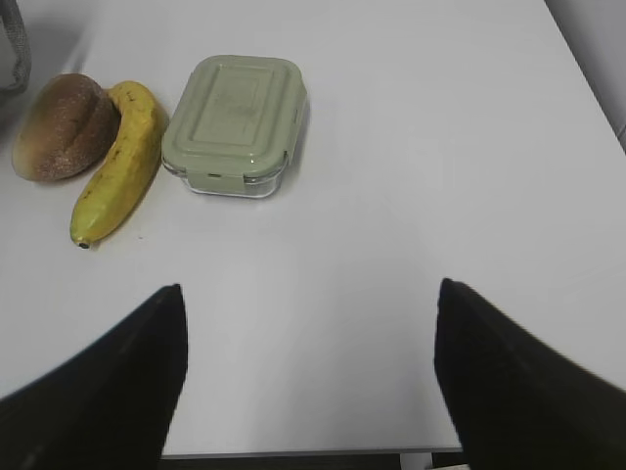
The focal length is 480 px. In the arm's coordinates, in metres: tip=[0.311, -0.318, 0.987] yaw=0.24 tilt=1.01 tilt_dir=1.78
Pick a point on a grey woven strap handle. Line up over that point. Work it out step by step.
Grey woven strap handle: pixel (12, 22)
Going straight down, the gripper lands at: (285, 450)
Gap right in the picture ≈ -0.246 m
Gap up in the picture ≈ 0.333 m
Picture right, in the arm's axes = (cos(yaw), sin(yaw)) = (cos(0.24), sin(0.24)) = (0.971, 0.238)
Picture up, in the arm's axes = (-sin(yaw), cos(yaw)) = (-0.238, 0.971)
Move = gap right × picture right + gap up × picture up = -0.246 × (0.971, 0.238) + 0.333 × (-0.238, 0.971) = (-0.318, 0.265) m
Target = tip + move = (0.311, -0.318) + (-0.318, 0.265) = (-0.007, -0.053) m
Distance to move = √((-0.318)² + 0.265²) = 0.414 m
Lined up to begin with (within 0.02 m)? 0.414 ≥ 0.02, so no
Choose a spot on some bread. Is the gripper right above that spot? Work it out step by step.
Bread: pixel (68, 132)
Going straight down, the gripper lands at: (285, 450)
Gap right in the picture ≈ -0.189 m
Gap up in the picture ≈ 0.245 m
Picture right, in the arm's axes = (cos(yaw), sin(yaw)) = (cos(0.24), sin(0.24)) = (0.971, 0.238)
Picture up, in the arm's axes = (-sin(yaw), cos(yaw)) = (-0.238, 0.971)
Move = gap right × picture right + gap up × picture up = -0.189 × (0.971, 0.238) + 0.245 × (-0.238, 0.971) = (-0.242, 0.193) m
Target = tip + move = (0.311, -0.318) + (-0.242, 0.193) = (0.069, -0.125) m
Distance to move = √((-0.242)² + 0.193²) = 0.310 m
Lined up (within 0.02 m)? 0.310 ≥ 0.02, so no
